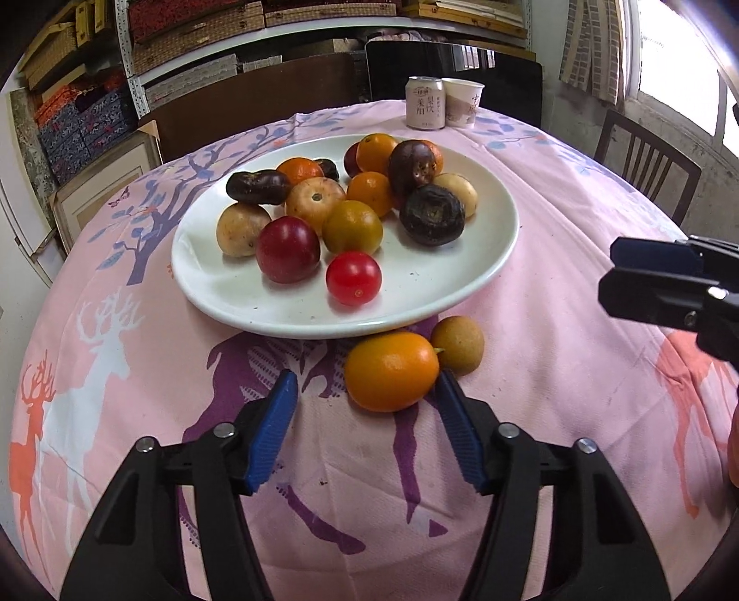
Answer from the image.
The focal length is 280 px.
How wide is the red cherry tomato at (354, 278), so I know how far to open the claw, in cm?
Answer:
Probably around 2.9 cm.
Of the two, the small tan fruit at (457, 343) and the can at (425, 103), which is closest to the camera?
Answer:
The small tan fruit is closer to the camera.
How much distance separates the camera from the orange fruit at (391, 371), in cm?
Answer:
10.6 cm.
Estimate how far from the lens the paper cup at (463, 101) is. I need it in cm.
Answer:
Around 35.2 cm.
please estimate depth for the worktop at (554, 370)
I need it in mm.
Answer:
I'd say 128 mm.
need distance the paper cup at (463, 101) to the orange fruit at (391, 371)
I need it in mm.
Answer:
Just about 453 mm.
